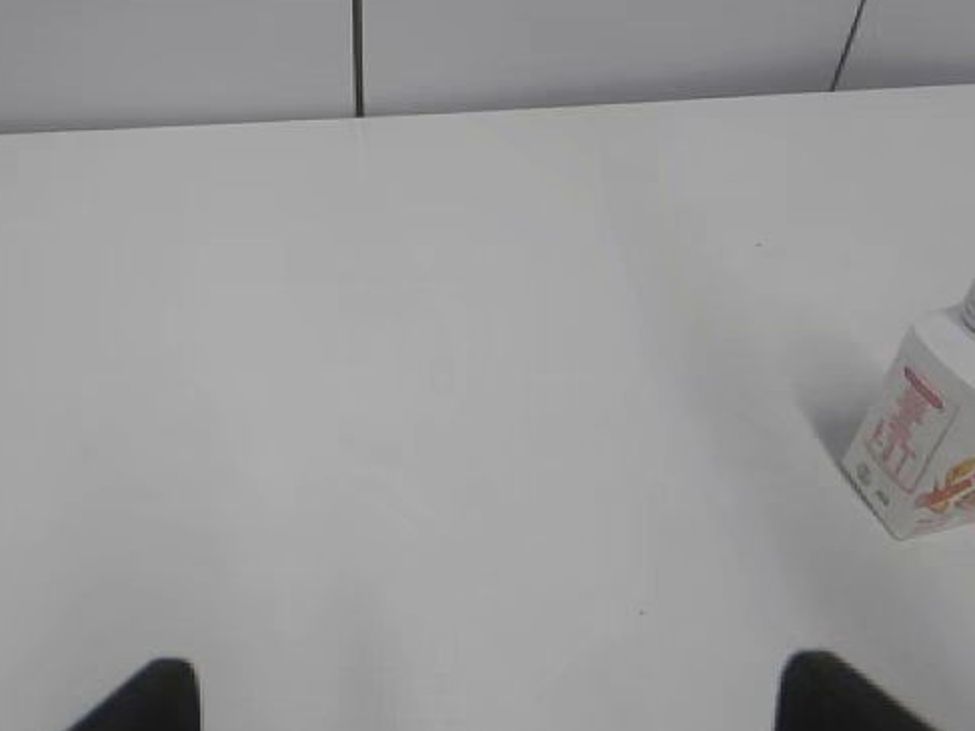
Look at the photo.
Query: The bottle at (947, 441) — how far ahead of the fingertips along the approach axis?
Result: Something like 28 cm.
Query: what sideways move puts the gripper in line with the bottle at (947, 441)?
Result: Roughly 19 cm right.
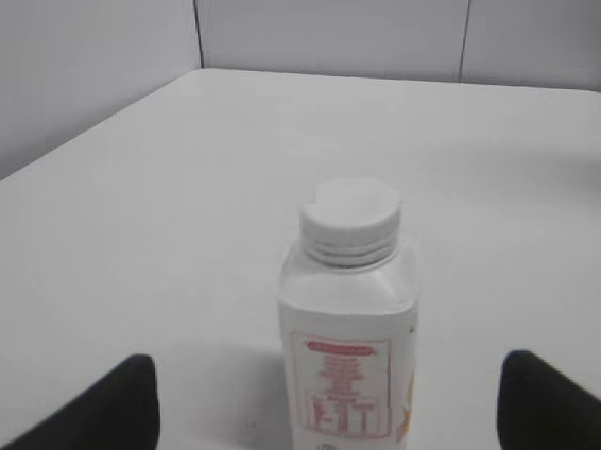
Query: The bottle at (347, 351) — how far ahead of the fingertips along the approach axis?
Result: Something like 5 cm.
